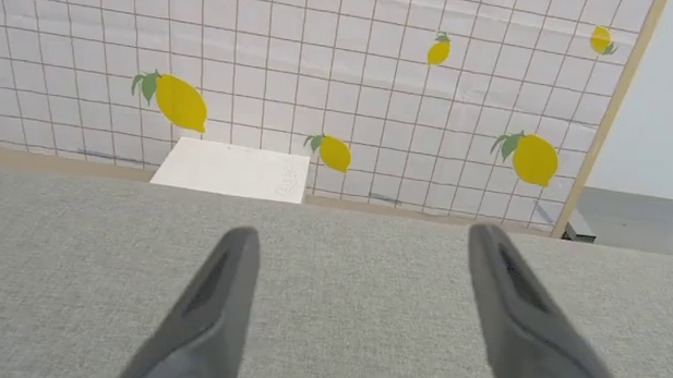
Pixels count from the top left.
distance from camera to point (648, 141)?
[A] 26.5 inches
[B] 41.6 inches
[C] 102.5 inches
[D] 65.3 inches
B
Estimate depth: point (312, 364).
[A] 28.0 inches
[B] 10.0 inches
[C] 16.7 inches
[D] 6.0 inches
B
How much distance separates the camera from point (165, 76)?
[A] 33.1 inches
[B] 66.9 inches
A
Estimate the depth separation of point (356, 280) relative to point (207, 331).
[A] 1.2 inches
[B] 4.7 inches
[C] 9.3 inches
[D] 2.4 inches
C
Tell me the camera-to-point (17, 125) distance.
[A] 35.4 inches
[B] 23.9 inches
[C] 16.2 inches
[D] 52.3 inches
A
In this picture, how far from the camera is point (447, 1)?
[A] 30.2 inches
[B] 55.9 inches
A
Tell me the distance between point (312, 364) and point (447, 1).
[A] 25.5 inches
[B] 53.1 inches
A
